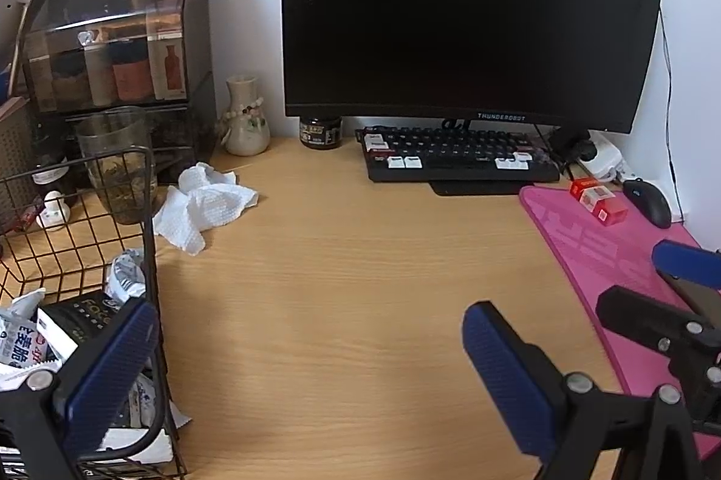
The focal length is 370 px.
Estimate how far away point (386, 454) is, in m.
0.205
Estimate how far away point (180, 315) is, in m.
0.306
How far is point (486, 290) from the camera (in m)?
0.326
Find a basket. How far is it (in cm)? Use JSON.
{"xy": [0, 154], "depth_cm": 34.9}
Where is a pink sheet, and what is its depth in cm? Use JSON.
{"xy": [597, 258], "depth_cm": 34.5}
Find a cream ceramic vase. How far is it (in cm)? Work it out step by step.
Location: (246, 129)
Opposite edges: (246, 75), (246, 156)
Apparent span = 156 - 75 = 81 px
Actual span ≈ 11.8 cm
Depth = focal length · actual span / apparent span = 370 · 11.8 / 81 = 53.9 cm
